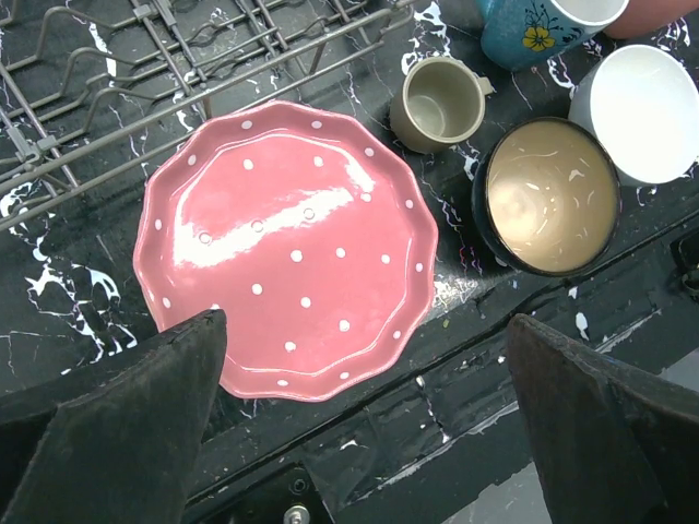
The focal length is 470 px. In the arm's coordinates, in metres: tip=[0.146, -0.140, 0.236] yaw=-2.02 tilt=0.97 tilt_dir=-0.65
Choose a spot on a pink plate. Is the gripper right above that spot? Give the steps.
Pink plate: pixel (288, 231)
Where the gripper would land: (295, 308)
Error right in the image ≈ -0.005 m
Error up in the image ≈ 0.052 m
Image right, in the arm's axes = (cos(yaw), sin(yaw)) = (cos(-2.02), sin(-2.02)) = (-0.434, -0.901)
Image up, in the arm's axes = (-sin(yaw), cos(yaw)) = (0.901, -0.434)
Move = error right · image right + error up · image up = -0.005 · (-0.434, -0.901) + 0.052 · (0.901, -0.434) = (0.049, -0.018) m
New position = tip + move = (0.146, -0.140) + (0.049, -0.018) = (0.195, -0.158) m
Distance to move = √(0.049² + (-0.018)²) = 0.052 m
Lined up (within 0.02 m)? 0.052 ≥ 0.02, so no
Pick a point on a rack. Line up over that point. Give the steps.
Rack: pixel (54, 152)
Where the gripper would land: (295, 308)
Error right in the image ≈ -0.163 m
Error up in the image ≈ 0.108 m
Image right, in the arm's axes = (cos(yaw), sin(yaw)) = (cos(-2.02), sin(-2.02)) = (-0.434, -0.901)
Image up, in the arm's axes = (-sin(yaw), cos(yaw)) = (0.901, -0.434)
Move = error right · image right + error up · image up = -0.163 · (-0.434, -0.901) + 0.108 · (0.901, -0.434) = (0.168, 0.100) m
New position = tip + move = (0.146, -0.140) + (0.168, 0.100) = (0.314, -0.040) m
Distance to move = √(0.168² + 0.100²) = 0.196 m
Lined up before the move (within 0.02 m)? 0.196 ≥ 0.02, so no
